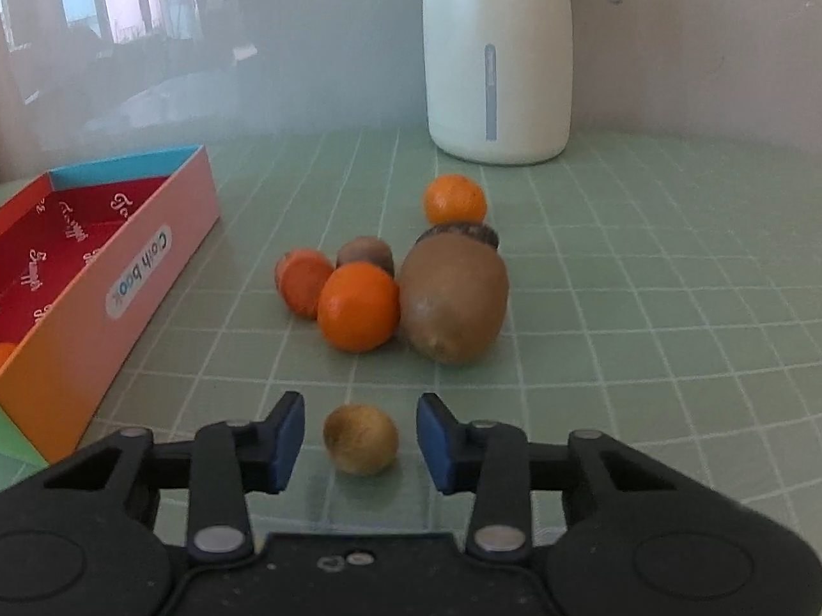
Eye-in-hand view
**To reach the small round tan fruit at (360,439) in this image, which way should the kiwi go vertically?
A. down B. up**
A. down

**Moving the colourful box at (71,297) toward the kiwi: is that a move to the left or to the right in this view?
A. left B. right**
B. right

**Across the image, toward the colourful box at (71,297), which way does the small brown fruit at (365,254) need to go? Left or right?
A. right B. left**
B. left

**Is the small round tan fruit at (360,439) at a larger or smaller distance from the camera than the reddish-orange fruit at (301,279)? Choose farther or closer.
A. closer B. farther**
A. closer

**Pretend the robot grabs the kiwi and brings it to the reddish-orange fruit at (301,279). Does the gripper carry it left or right in the frame?
A. right B. left**
B. left

